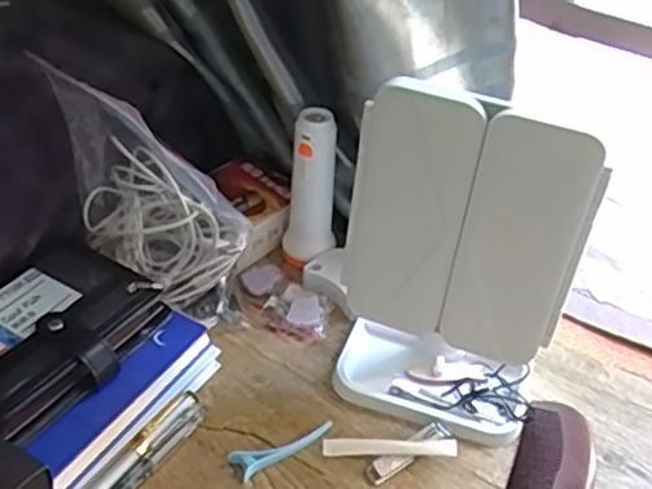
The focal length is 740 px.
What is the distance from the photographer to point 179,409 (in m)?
0.514

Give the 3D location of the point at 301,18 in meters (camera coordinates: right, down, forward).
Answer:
(-0.021, -0.199, 0.654)

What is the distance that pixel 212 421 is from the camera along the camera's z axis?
52.2cm

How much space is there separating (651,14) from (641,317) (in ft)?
1.808

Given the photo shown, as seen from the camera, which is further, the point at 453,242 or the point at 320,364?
the point at 320,364

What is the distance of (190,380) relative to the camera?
1.746 feet

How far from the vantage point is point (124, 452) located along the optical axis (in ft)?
1.590

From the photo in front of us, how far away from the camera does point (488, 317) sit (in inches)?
18.91

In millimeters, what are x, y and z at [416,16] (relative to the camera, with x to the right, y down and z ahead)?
(63, -159, 513)

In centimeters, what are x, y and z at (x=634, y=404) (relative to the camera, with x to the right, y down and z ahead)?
(23.5, 12.2, 55.4)

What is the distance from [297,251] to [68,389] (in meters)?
0.235

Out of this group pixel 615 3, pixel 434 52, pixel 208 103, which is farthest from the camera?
pixel 615 3

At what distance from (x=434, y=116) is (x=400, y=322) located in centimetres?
15.1

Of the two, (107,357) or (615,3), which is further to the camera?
(615,3)

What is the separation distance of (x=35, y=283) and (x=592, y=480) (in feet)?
1.319

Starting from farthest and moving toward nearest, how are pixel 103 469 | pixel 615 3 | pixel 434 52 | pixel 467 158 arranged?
1. pixel 615 3
2. pixel 434 52
3. pixel 103 469
4. pixel 467 158

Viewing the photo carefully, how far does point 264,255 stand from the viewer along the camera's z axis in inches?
26.17

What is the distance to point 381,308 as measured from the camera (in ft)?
1.633

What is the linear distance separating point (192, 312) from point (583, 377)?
307mm

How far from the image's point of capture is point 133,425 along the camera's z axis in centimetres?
49.0

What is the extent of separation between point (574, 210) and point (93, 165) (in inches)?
12.85

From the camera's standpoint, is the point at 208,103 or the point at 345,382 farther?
the point at 208,103

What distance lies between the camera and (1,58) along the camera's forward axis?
521 mm
